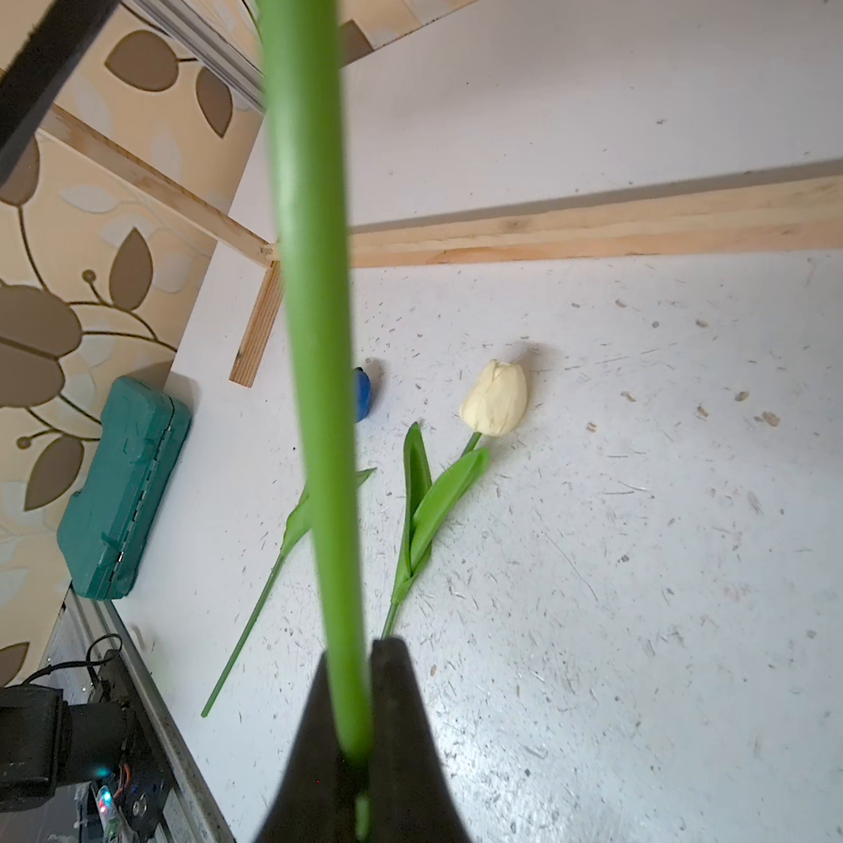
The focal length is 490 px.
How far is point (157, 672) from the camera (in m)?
0.513
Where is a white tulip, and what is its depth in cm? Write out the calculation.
Position in the image: (496, 403)
Edges: (474, 385), (523, 414)
Size in pixels = √((523 - 474)² + (414 - 385)²) = 57 px
Real size ≈ 3.2 cm
Depth = focal length × real size / size in pixels = 490 × 3.2 / 57 = 27.5 cm
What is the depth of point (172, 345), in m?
0.771
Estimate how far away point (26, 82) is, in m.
0.122
